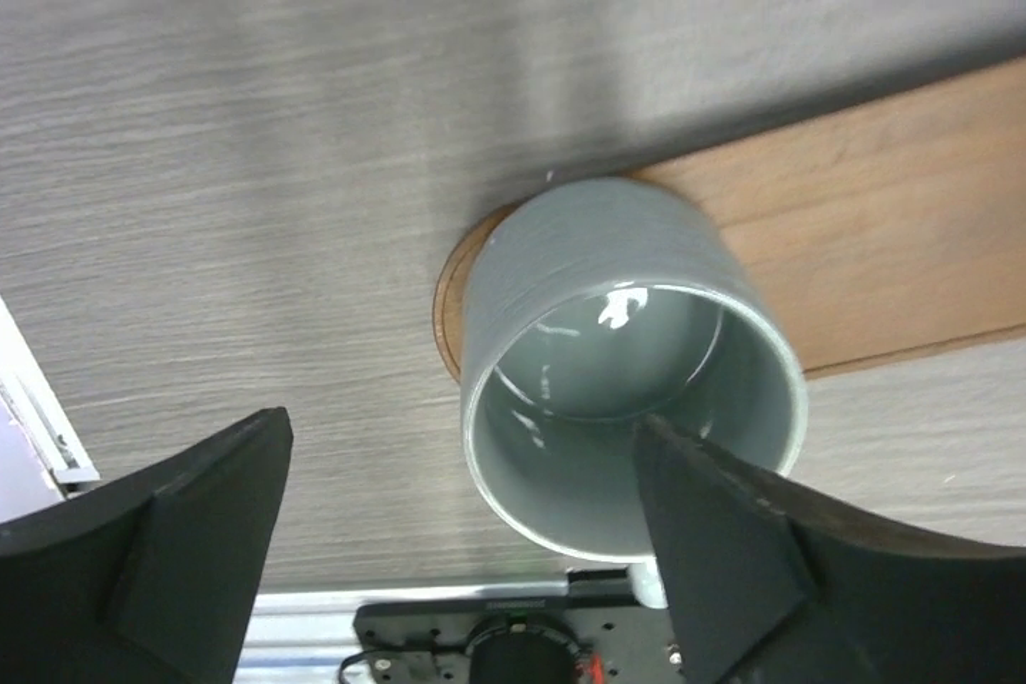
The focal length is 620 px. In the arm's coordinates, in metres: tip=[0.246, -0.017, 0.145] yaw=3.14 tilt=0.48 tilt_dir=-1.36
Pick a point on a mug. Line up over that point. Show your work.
Mug: at (619, 328)
Going straight down, the gripper lands at: (462, 398)
Offset right in the picture: about 0.052 m
Offset up in the picture: about -0.016 m (as if seen from straight overhead; perspective puts the point's pixel above the landing spot)
Picture right, in the arm's axes = (cos(yaw), sin(yaw)) = (cos(3.14), sin(3.14)) = (-1.000, 0.002)
Picture up, in the arm's axes = (-sin(yaw), cos(yaw)) = (-0.002, -1.000)
Move = offset right * picture right + offset up * picture up = 0.052 * (-1.000, 0.002) + (-0.016) * (-0.002, -1.000) = (-0.052, 0.016) m
Target = tip + move = (0.246, -0.017) + (-0.052, 0.016) = (0.194, -0.001) m
Distance to move = sqrt((-0.052)^2 + 0.016^2) = 0.054 m
Lined up to begin with (within 0.02 m)? 0.054 >= 0.02, so no
